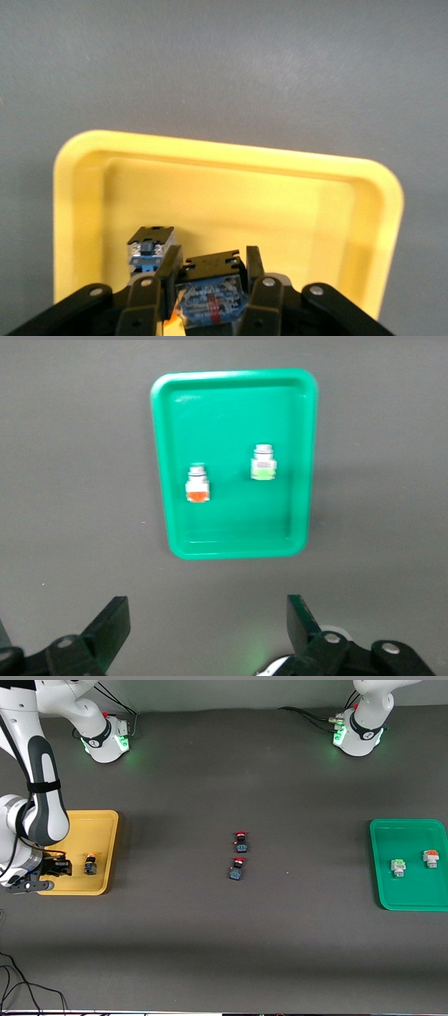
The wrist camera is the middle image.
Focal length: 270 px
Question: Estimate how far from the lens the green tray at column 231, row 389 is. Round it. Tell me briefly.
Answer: Measured from the camera, the green tray at column 231, row 389 is 45cm away.

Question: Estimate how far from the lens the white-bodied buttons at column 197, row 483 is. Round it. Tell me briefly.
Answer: Measured from the camera, the white-bodied buttons at column 197, row 483 is 48cm away.

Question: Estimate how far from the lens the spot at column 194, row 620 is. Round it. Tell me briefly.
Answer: Measured from the camera, the spot at column 194, row 620 is 62cm away.

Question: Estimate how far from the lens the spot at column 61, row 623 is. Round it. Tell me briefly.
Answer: Measured from the camera, the spot at column 61, row 623 is 62cm away.

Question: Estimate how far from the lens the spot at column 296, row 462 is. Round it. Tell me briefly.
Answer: Measured from the camera, the spot at column 296, row 462 is 49cm away.

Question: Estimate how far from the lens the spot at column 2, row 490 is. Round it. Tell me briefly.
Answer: Measured from the camera, the spot at column 2, row 490 is 51cm away.

